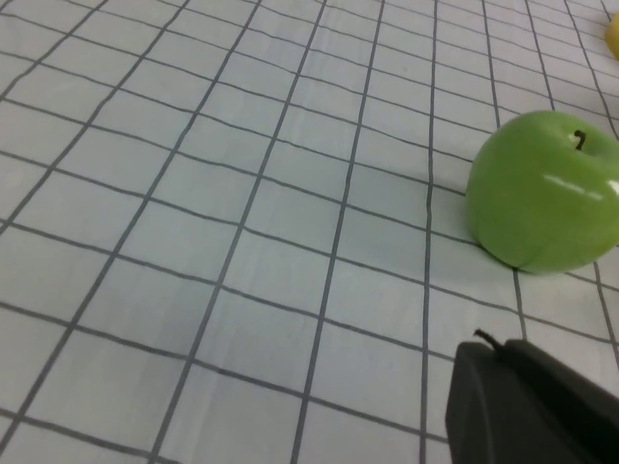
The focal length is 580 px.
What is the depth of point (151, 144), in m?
0.315
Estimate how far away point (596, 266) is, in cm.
32.3
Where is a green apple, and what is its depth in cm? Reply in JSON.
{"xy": [555, 182], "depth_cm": 26.7}
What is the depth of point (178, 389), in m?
0.222
